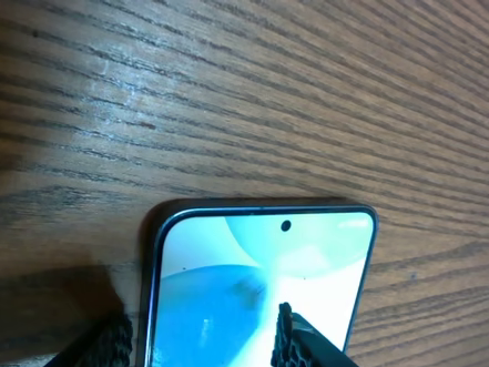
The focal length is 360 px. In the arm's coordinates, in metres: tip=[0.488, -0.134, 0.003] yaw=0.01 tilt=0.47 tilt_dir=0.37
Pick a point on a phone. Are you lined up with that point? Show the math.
Phone: at (226, 278)
Where the gripper would land: (196, 321)
Error right in the image ≈ 0.009 m
Error up in the image ≈ 0.011 m
Image right, in the arm's axes = (cos(yaw), sin(yaw)) = (cos(0.01), sin(0.01)) = (1.000, 0.010)
Image up, in the arm's axes = (-sin(yaw), cos(yaw)) = (-0.010, 1.000)
Move = error right × image right + error up × image up = 0.009 × (1.000, 0.010) + 0.011 × (-0.010, 1.000) = (0.009, 0.011) m
New position = tip + move = (0.488, -0.134) + (0.009, 0.011) = (0.497, -0.123) m
Distance to move = √(0.009² + 0.011²) = 0.014 m
Lined up (within 0.02 m)? 0.014 < 0.02, so yes
